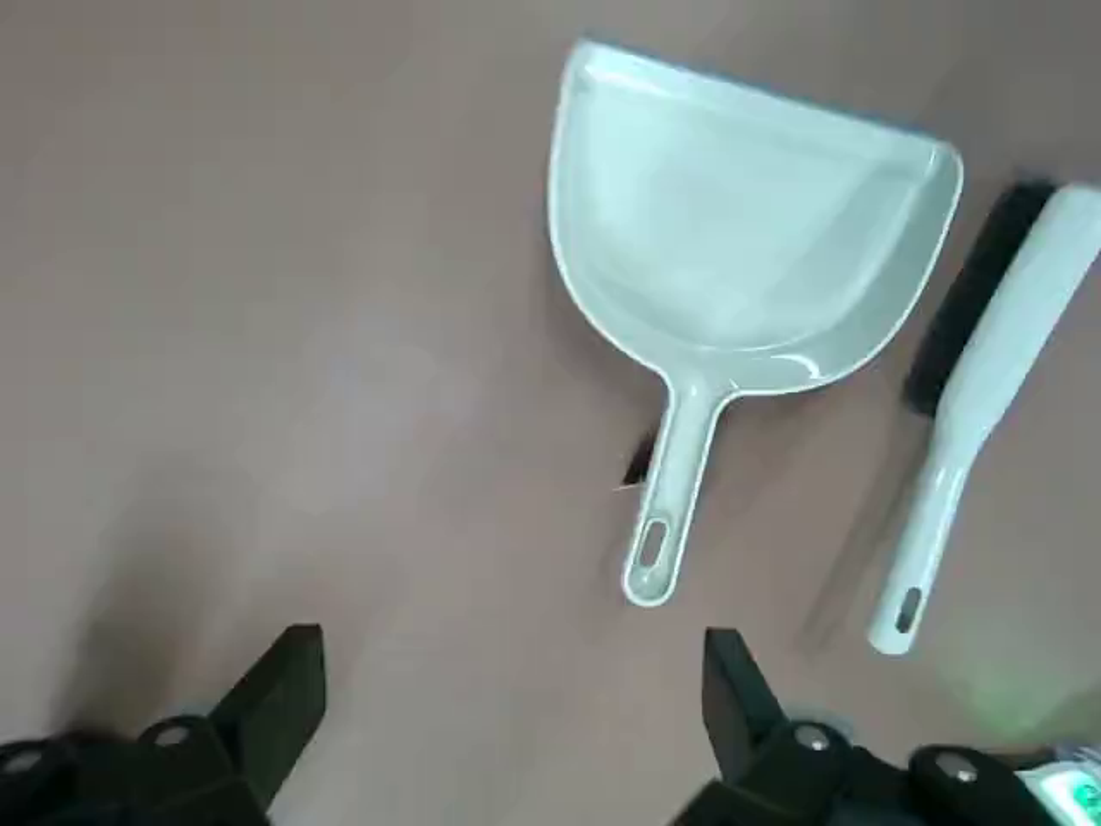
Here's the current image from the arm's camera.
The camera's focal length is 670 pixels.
Operator: One person says the brush at (x=1038, y=248) is left of the dustpan handle at (x=694, y=412) in the camera view; another says right. Which word did the correct person use: right or left?
Robot: Right
Operator: Trimming one side off the image so that the brush at (x=1038, y=248) is cut out, which side goes, the right or left?
Robot: Right
Operator: Which of the dustpan handle at (x=694, y=412) or the brush at (x=1038, y=248) leaves more empty space between itself and the bottom of the image?
Robot: The brush
